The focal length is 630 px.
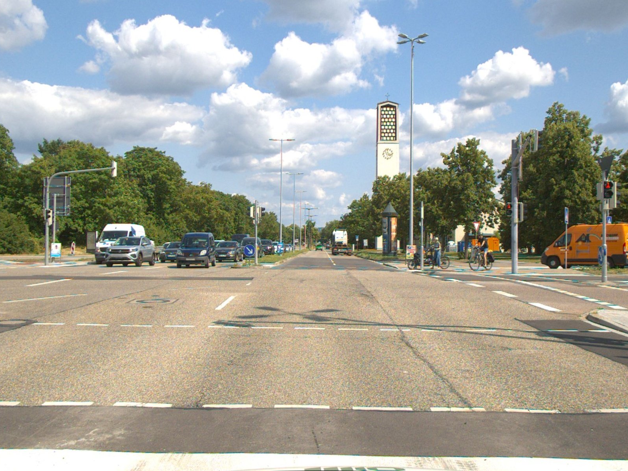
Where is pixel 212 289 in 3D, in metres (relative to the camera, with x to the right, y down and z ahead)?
(-2.75, 1.39, 17.21)

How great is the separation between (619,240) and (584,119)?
25.0m

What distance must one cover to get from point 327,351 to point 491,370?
2.18 m

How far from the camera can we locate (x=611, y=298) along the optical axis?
15.2 metres

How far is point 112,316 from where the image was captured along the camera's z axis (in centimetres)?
1129

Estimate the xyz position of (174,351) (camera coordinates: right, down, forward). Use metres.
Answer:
(-1.79, 1.41, 8.15)

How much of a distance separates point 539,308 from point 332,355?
6736 mm

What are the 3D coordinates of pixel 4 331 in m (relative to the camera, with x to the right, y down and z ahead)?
(-4.63, 1.37, 9.54)

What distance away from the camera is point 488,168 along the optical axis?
53670 millimetres

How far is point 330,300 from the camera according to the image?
1443cm

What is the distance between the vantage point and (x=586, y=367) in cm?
747

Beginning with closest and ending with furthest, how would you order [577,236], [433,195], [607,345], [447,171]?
[607,345], [577,236], [447,171], [433,195]

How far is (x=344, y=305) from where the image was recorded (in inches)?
528

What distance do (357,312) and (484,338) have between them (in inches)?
134

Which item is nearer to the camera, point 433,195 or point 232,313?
point 232,313

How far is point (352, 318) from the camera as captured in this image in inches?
454

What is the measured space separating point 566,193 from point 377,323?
46.5 m

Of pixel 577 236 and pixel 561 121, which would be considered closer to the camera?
pixel 577 236

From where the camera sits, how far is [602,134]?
56.4 metres

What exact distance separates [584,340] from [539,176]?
51296 mm

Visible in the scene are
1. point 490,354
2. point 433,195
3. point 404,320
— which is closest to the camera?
point 490,354

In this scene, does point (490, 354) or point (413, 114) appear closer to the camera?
point (490, 354)

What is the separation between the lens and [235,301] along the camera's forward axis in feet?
46.1
